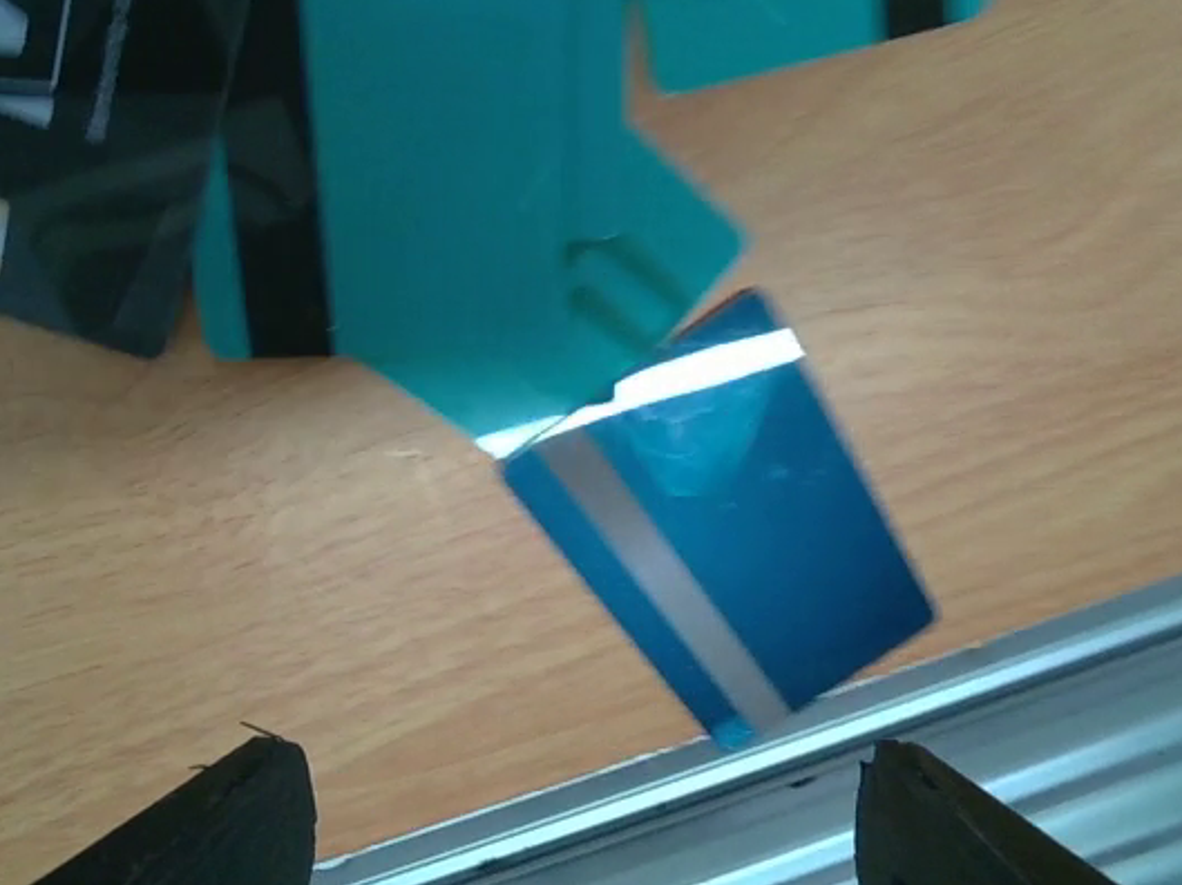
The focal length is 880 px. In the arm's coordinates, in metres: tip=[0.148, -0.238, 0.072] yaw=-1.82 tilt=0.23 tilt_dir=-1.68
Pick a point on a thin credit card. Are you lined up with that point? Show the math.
Thin credit card: pixel (707, 499)
Going straight down, the gripper lands at: (503, 524)
Gap right in the image ≈ 0.038 m
Gap up in the image ≈ 0.002 m
Image right, in the arm's axes = (cos(yaw), sin(yaw)) = (cos(-1.82), sin(-1.82)) = (-0.247, -0.969)
Image up, in the arm's axes = (-sin(yaw), cos(yaw)) = (0.969, -0.247)
Move = gap right × image right + gap up × image up = 0.038 × (-0.247, -0.969) + 0.002 × (0.969, -0.247) = (-0.007, -0.037) m
New position = tip + move = (0.148, -0.238) + (-0.007, -0.037) = (0.141, -0.275) m
Length of the move = √((-0.007)² + (-0.037)²) = 0.038 m
Lined up (within 0.02 m)? 0.038 ≥ 0.02, so no
